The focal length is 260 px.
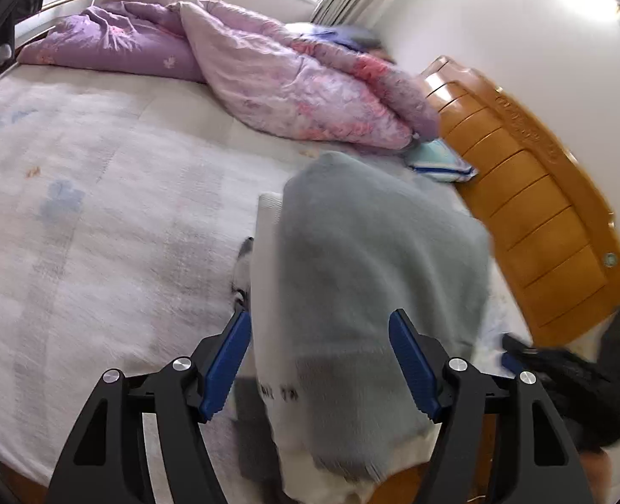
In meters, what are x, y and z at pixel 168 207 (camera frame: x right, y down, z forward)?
(-0.216, -0.066, 0.349)

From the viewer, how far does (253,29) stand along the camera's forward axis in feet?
2.500

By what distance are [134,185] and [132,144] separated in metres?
0.114

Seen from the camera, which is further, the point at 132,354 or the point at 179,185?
the point at 179,185

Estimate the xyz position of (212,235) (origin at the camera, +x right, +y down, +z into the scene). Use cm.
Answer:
(-14.5, -2.4, 36.5)

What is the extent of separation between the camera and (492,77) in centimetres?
99.6

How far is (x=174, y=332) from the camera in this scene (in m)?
0.262

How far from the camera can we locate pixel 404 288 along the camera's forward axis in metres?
0.167

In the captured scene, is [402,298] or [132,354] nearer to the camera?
[402,298]

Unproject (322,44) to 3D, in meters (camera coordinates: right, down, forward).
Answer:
(0.038, -0.758, 0.725)

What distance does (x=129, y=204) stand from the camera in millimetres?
315

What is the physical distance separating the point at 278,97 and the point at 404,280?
610 mm

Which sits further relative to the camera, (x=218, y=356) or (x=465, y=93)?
(x=465, y=93)

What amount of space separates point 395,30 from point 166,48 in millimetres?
2477

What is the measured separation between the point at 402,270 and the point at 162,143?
0.478 meters

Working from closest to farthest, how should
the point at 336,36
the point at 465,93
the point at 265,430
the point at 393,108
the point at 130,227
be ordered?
the point at 265,430 → the point at 130,227 → the point at 393,108 → the point at 465,93 → the point at 336,36

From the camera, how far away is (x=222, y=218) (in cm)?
39.1

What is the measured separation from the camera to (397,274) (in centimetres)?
16.6

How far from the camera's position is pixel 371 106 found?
697 mm

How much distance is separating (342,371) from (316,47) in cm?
100.5

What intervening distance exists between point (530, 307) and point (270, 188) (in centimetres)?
101.5

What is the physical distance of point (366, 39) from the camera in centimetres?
176.0

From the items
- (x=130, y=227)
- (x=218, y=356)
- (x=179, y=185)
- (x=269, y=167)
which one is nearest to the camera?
(x=218, y=356)
